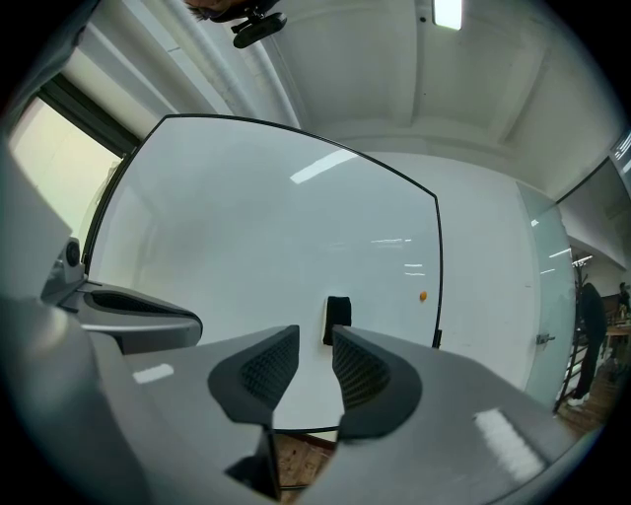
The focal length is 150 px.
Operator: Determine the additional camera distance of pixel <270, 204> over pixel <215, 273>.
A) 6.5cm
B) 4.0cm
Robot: A)
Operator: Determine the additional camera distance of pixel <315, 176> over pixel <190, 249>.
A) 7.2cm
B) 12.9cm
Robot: B)
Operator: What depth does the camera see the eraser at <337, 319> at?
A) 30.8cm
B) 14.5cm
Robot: A)
